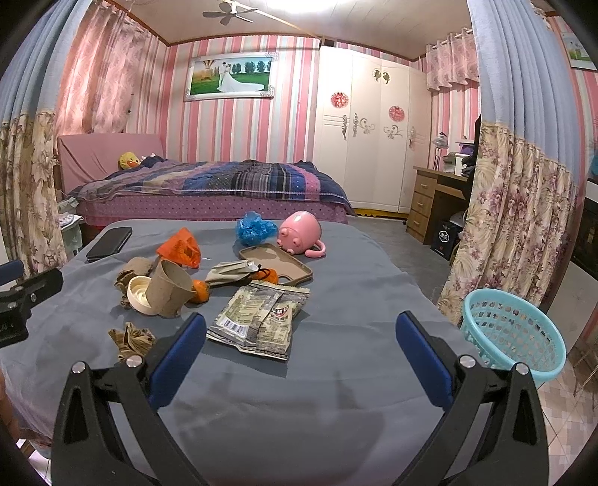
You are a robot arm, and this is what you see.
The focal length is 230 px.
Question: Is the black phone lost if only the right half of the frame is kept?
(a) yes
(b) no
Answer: a

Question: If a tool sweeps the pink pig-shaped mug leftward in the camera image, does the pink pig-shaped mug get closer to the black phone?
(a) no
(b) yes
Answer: b

